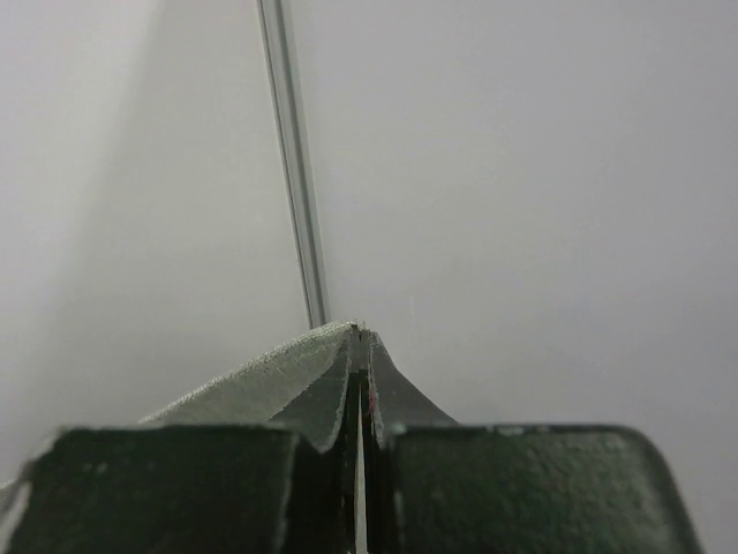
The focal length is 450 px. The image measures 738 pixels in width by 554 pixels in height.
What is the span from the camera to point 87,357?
594 millimetres

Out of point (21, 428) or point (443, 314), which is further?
point (21, 428)

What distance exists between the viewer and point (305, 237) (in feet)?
2.170

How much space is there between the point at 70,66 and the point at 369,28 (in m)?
0.316

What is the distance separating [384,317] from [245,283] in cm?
23.9

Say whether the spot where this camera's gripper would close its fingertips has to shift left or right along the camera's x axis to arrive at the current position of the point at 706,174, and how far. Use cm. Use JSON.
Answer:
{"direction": "right", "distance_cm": 15.8}

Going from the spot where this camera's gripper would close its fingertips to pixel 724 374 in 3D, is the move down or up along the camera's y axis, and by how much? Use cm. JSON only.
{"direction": "down", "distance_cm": 2.7}

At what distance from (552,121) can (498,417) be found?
0.823 feet

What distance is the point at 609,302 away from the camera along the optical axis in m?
0.267

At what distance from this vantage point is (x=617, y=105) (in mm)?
236

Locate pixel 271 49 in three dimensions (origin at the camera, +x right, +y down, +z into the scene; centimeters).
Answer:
(-11.5, -27.7, 54.2)

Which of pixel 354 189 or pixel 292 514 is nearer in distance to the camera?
pixel 292 514

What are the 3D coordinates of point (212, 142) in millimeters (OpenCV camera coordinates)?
(-193, -170, 562)

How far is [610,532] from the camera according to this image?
0.030 metres

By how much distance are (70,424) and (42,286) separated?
21.2 cm

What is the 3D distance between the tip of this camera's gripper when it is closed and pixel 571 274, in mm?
191

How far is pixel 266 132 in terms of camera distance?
59.0 centimetres

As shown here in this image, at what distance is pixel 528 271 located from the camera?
31.6 centimetres

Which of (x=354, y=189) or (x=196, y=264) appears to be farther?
(x=196, y=264)

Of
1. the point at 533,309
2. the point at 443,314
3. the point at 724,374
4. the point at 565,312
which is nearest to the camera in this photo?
the point at 724,374

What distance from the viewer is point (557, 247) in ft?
0.947

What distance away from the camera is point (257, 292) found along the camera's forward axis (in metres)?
0.682

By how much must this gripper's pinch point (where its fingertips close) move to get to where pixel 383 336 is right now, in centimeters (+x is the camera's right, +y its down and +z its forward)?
(2.2, 5.1, 41.2)

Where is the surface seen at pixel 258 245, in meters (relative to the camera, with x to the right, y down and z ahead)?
(-0.156, -0.048, 0.651)

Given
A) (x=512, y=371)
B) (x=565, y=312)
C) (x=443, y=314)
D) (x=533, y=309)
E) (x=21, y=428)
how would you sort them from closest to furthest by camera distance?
(x=565, y=312)
(x=533, y=309)
(x=512, y=371)
(x=443, y=314)
(x=21, y=428)

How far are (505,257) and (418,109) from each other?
0.145 m

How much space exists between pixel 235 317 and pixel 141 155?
265 millimetres
